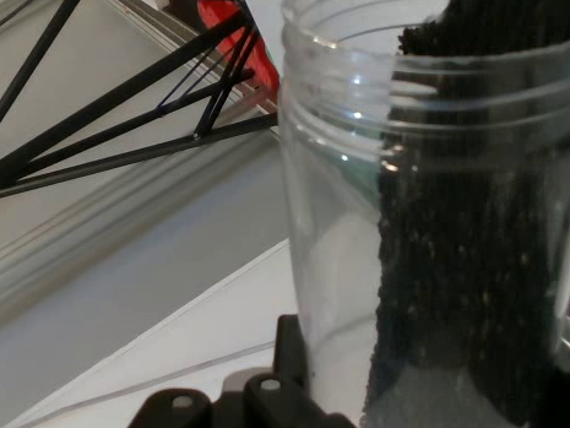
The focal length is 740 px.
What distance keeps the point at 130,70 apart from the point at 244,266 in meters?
1.026

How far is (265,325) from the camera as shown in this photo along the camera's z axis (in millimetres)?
914

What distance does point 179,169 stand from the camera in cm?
122.4

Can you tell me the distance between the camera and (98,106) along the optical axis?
97.9cm

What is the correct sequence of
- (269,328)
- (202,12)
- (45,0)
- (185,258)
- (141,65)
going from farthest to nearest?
(45,0) > (141,65) > (202,12) > (185,258) > (269,328)

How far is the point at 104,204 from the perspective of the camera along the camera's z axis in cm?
119.8

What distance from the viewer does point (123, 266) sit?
1.148 m

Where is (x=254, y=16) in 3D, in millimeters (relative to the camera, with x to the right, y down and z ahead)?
(-35, -227, 856)

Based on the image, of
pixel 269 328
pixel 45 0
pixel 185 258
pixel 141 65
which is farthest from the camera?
pixel 45 0

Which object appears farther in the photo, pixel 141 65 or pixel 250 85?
pixel 141 65

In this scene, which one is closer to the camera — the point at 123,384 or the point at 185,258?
the point at 123,384

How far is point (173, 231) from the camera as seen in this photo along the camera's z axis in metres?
1.171

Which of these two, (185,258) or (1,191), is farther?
(185,258)

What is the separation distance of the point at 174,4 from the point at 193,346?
3.834 ft

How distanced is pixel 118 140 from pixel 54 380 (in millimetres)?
553

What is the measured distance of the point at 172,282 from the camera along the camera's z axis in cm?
106.5

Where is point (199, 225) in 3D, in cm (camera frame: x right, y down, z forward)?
(-13.4, 1.7, 115.3)

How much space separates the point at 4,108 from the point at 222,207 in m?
0.356

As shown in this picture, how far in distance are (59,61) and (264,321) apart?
1530 mm

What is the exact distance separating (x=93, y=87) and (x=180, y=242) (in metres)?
0.910

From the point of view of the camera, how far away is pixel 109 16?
233.7cm

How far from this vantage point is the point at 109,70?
195.8 centimetres

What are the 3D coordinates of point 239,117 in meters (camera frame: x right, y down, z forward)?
(-0.076, -0.162, 1.237)
